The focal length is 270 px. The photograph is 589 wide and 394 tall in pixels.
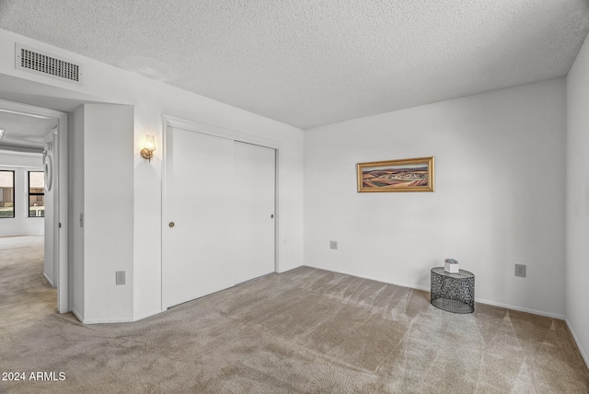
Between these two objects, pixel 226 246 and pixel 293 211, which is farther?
pixel 293 211

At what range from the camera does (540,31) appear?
6.44 feet

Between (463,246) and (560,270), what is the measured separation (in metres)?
0.84

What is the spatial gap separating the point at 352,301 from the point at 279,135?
2.67 m

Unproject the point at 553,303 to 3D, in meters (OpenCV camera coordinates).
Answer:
(2.61, 1.07, 2.72)

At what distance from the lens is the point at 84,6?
1.71 metres

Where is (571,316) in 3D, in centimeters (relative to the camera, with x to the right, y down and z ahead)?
(250, 108, 244)

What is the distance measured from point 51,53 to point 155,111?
86cm

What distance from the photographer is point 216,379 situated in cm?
180

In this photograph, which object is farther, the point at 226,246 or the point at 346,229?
the point at 346,229

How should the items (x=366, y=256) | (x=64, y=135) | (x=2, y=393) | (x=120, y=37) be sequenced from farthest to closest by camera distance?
(x=366, y=256) > (x=64, y=135) > (x=120, y=37) > (x=2, y=393)

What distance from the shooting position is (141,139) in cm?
269

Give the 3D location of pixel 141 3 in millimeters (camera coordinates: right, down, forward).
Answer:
(-955, -1207, 1685)

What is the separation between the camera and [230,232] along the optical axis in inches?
144

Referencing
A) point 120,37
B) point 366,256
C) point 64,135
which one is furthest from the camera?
point 366,256

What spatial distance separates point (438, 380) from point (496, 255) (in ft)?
6.22

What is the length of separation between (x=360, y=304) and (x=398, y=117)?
252cm

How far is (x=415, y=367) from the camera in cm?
192

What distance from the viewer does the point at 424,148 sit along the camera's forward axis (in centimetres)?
354

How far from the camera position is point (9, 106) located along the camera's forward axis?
2.41m

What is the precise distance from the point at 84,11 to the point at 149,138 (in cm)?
112

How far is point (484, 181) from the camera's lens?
3.10 m

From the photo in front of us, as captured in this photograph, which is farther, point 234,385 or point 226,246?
point 226,246
